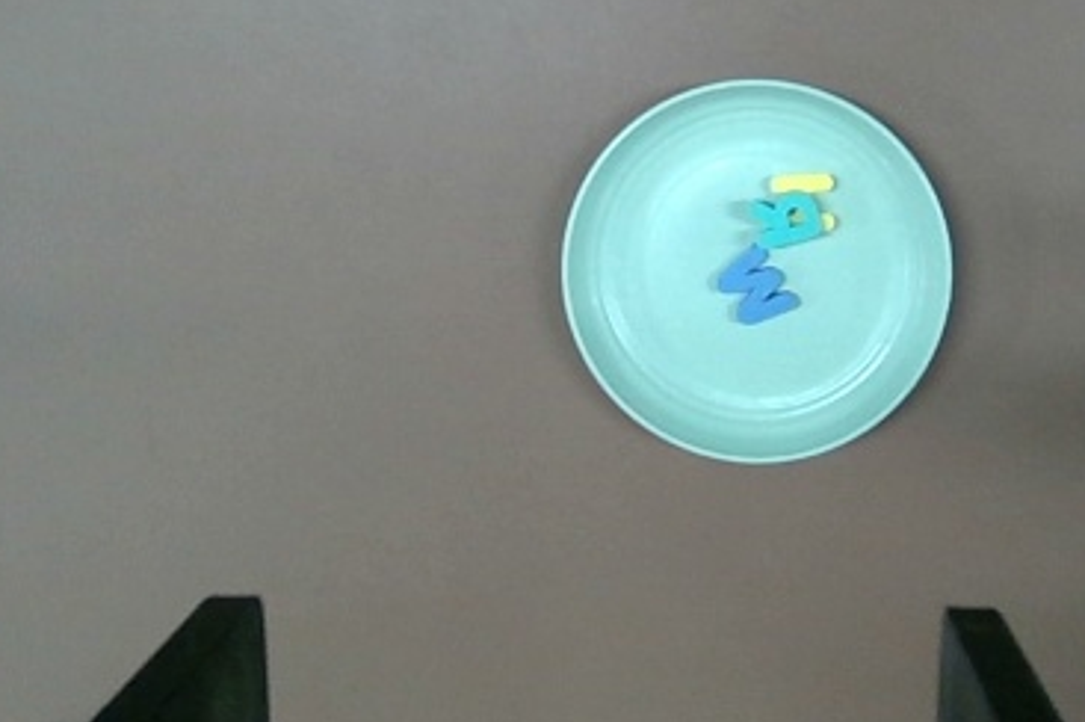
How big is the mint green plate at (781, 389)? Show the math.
Actual size ≈ 19.9 cm
Edge pixels: (563, 270), (950, 270)
Apparent size = 950 − 563 = 387 px
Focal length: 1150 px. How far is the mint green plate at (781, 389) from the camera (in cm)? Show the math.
Depth = focal length × actual size ÷ apparent size = 1150 × 19.9 ÷ 387 = 59.1 cm
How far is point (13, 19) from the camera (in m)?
0.637
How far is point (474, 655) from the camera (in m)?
0.661
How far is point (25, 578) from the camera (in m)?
0.684
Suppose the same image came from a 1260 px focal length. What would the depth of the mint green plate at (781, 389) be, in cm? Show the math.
Depth = focal length × actual size ÷ apparent size = 1260 × 19.9 ÷ 387 = 64.8 cm
